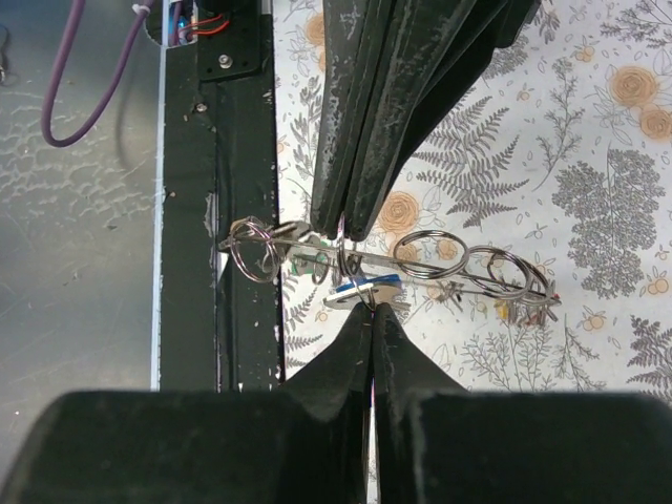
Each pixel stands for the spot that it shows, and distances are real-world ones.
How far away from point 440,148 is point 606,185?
14.8 cm

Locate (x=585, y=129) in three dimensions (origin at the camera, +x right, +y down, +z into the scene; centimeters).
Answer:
(22.2, -10.9, 38.6)

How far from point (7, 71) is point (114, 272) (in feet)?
0.996

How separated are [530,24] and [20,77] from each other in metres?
0.576

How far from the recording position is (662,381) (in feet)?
1.088

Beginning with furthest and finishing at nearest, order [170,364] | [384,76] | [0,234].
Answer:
[0,234] → [170,364] → [384,76]

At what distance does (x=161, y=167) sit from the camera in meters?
0.489

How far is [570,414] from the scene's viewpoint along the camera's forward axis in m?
0.031

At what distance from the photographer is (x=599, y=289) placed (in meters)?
0.357

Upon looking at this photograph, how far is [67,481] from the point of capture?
3.2 cm

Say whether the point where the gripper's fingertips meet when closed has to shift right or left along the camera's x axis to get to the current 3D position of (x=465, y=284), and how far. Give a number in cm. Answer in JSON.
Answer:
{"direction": "right", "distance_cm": 10.1}

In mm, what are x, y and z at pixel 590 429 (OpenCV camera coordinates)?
(18, 13, 30)

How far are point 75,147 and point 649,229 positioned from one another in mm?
581

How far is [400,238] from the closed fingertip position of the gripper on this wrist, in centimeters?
26.7

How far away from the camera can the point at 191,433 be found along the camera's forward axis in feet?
0.108

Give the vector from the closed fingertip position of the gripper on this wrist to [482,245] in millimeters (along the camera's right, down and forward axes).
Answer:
(117, -26, 241)

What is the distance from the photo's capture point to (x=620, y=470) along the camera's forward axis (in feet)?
0.093

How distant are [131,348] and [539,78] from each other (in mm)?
464

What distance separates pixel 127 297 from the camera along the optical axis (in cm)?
46.8

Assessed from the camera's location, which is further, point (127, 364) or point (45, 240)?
point (45, 240)

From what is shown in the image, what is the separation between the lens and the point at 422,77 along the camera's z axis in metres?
0.099

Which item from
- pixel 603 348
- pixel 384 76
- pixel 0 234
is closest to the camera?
pixel 384 76

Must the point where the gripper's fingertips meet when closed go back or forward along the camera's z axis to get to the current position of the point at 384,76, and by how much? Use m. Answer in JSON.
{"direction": "back", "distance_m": 0.048}

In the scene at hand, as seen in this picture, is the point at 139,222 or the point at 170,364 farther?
the point at 139,222

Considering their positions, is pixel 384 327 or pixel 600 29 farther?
pixel 600 29

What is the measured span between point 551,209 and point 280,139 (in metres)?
0.266

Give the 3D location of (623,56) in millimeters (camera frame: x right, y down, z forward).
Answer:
(261, -178, 389)
